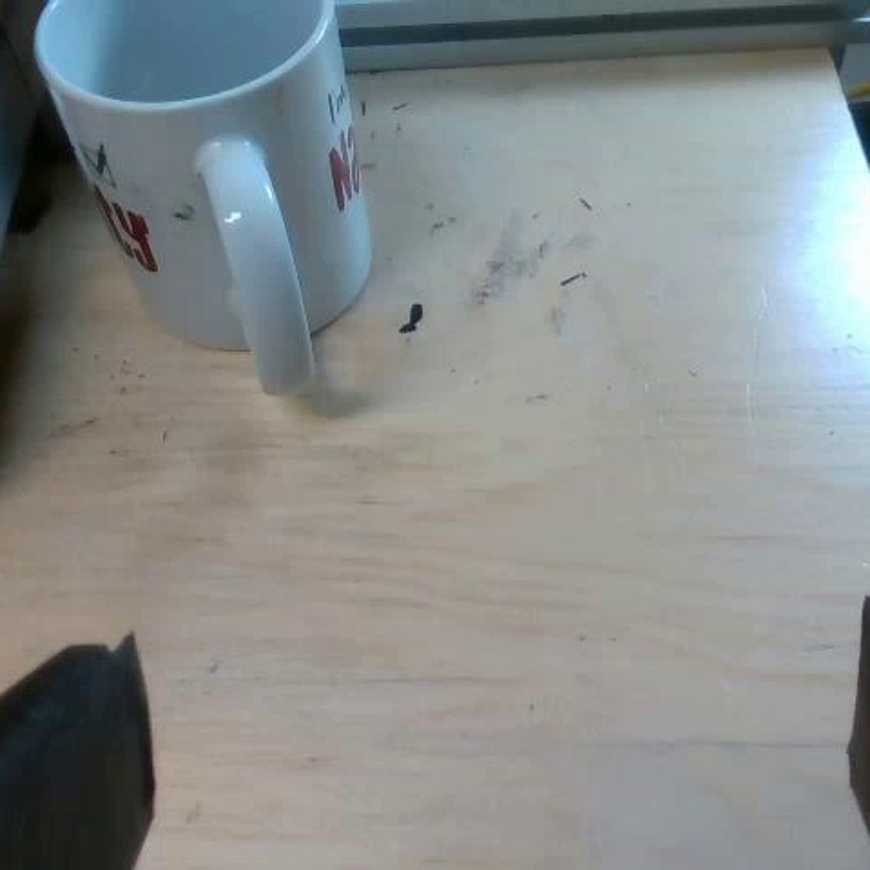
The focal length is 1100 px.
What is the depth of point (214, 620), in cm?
30.4
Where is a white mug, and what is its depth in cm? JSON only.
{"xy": [205, 109], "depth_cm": 28.7}
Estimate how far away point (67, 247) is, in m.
0.393
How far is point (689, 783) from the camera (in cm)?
27.2
